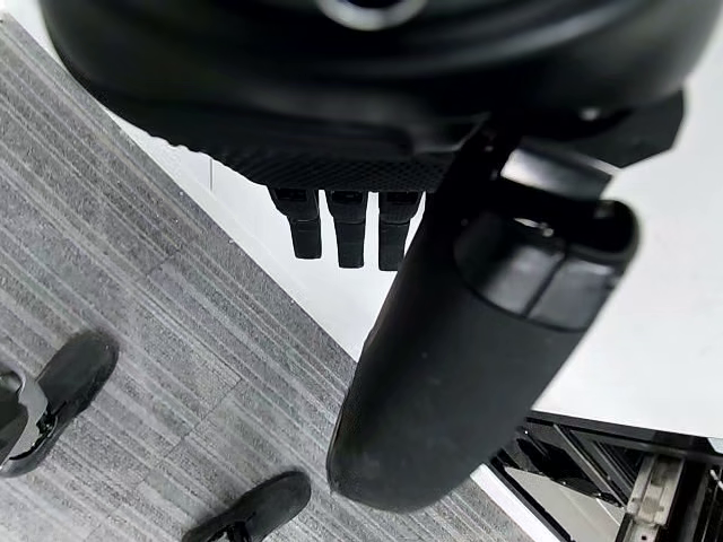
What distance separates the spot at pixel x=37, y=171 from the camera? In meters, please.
approx. 0.482 m

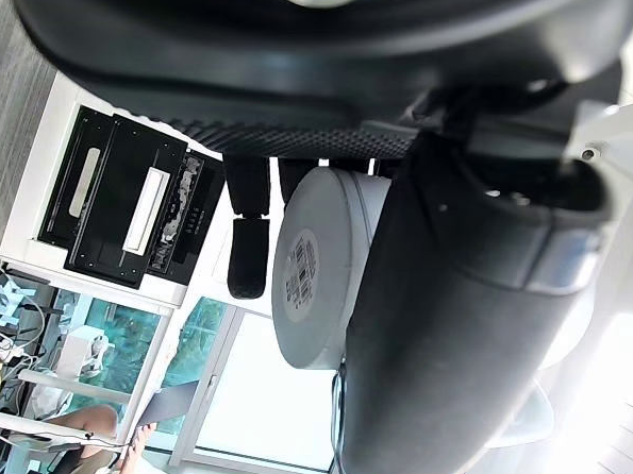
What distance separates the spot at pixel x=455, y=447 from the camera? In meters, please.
approx. 0.060 m

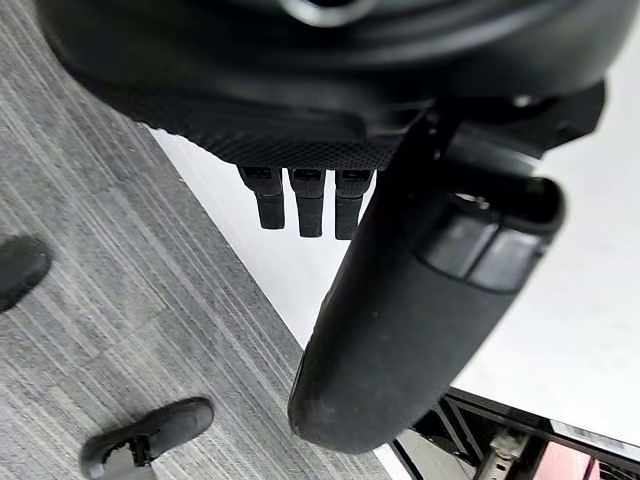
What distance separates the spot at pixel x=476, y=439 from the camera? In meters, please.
approx. 0.334 m

